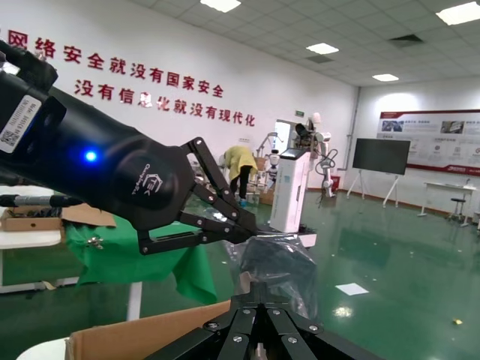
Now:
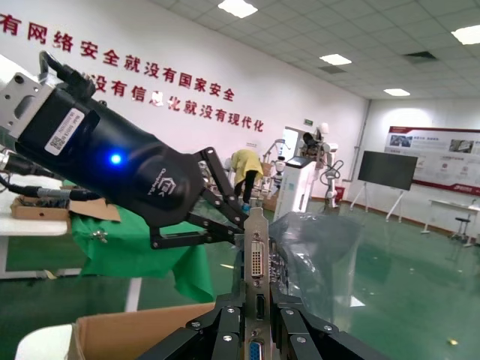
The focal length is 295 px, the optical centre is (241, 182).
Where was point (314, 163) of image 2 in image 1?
[308, 154]
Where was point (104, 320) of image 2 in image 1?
[100, 332]
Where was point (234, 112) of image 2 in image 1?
[224, 109]
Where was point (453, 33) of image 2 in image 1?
[438, 14]
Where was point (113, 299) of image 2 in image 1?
[115, 306]
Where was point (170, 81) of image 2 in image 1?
[158, 81]
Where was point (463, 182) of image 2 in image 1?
[456, 163]
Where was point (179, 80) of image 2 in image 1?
[167, 80]
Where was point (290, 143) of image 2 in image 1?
[283, 136]
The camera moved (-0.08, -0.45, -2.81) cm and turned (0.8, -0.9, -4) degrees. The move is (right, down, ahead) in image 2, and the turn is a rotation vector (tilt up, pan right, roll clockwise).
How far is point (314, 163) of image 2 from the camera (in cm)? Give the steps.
Match in image 1: (308, 154)
Lens distortion: small
With the camera's turn undone = (308, 154) rotated by (-0.8, 0.9, 4) degrees = (314, 163)
Disparity in x = 314 − 314 = 0 px, too small to triangulate
Estimated depth ≈ 328.9 cm
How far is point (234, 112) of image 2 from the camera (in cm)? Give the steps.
Match in image 1: (224, 109)
Lens distortion: small
With the camera's turn undone = (224, 109) rotated by (-0.8, 0.9, 4) degrees = (234, 113)
Disparity in y = 113 − 112 = 1 px, too small to triangulate
Estimated depth ≈ 703.9 cm
